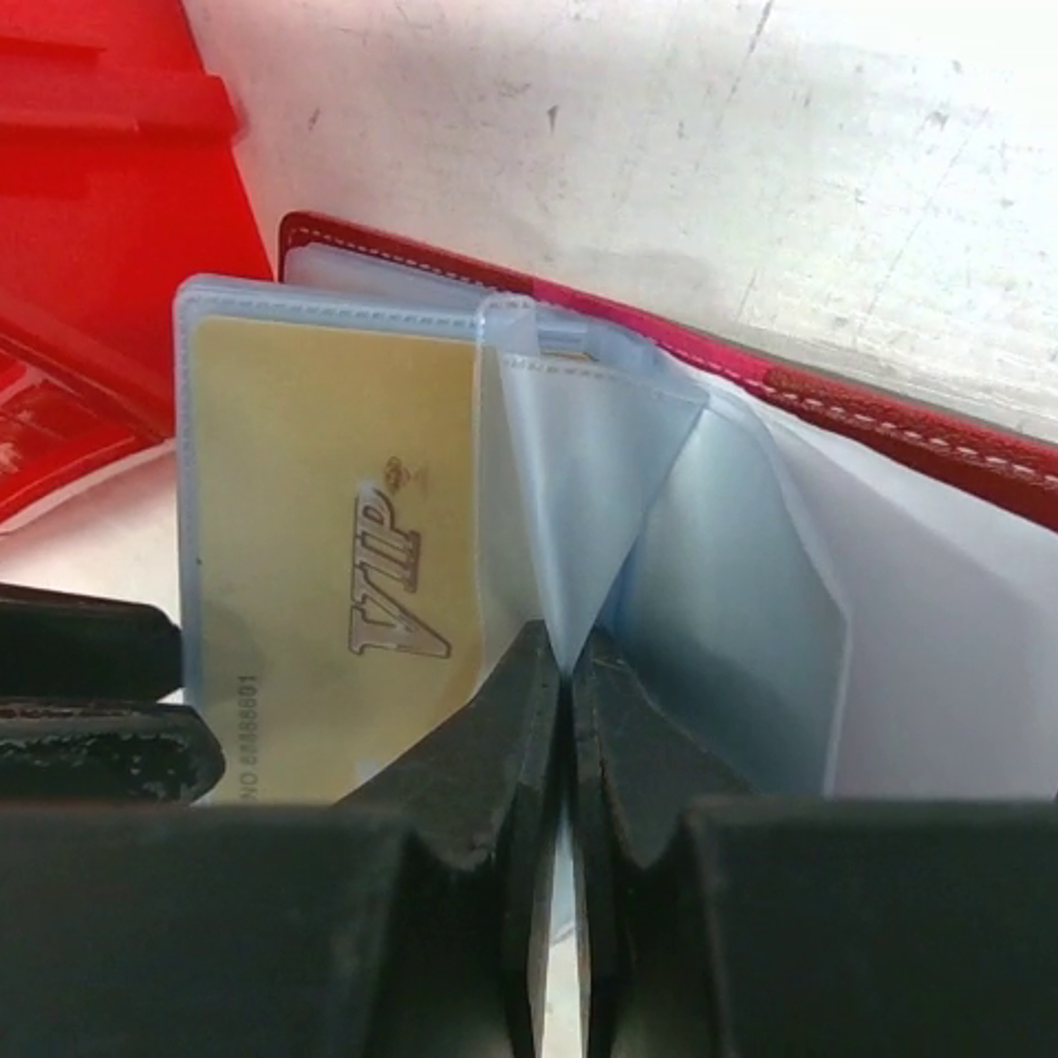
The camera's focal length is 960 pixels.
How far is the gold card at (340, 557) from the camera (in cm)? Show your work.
Physical size ≈ 3.9 cm
Opposite edges: (202, 561), (473, 555)
Size in pixels = √((473 − 202)² + (561 − 555)²) = 271 px
Distance from the camera = focal length × physical size / size in pixels = 960 × 3.9 / 271 = 13.8 cm
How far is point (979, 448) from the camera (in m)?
0.108
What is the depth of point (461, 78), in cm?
14.3
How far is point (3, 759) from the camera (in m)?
0.113
